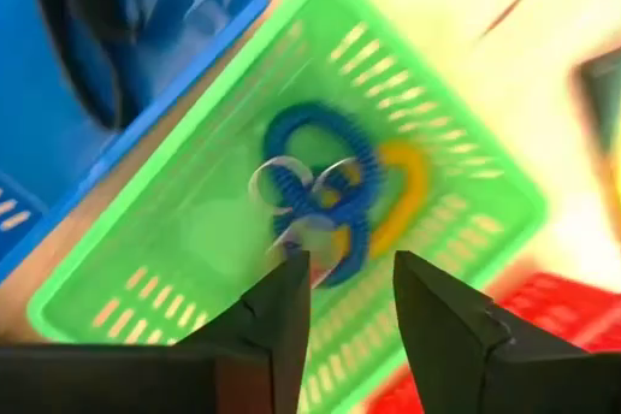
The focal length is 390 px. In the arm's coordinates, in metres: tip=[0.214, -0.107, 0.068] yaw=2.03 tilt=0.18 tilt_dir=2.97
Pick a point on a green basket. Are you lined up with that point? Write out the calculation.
Green basket: pixel (155, 306)
Where the gripper would land: (324, 216)
Offset right in the picture ≈ -0.074 m
Offset up in the picture ≈ -0.039 m
Picture right, in the arm's axes = (cos(yaw), sin(yaw)) = (cos(2.03), sin(2.03)) = (-0.443, 0.896)
Picture up, in the arm's axes = (-sin(yaw), cos(yaw)) = (-0.896, -0.443)
Move = offset right · picture right + offset up · picture up = -0.074 · (-0.443, 0.896) + (-0.039) · (-0.896, -0.443) = (0.068, -0.049) m
New position = tip + move = (0.214, -0.107) + (0.068, -0.049) = (0.282, -0.156) m
Length of the move = √(0.068² + (-0.049)²) = 0.084 m
Lined up (within 0.02 m)? 0.084 ≥ 0.02, so no
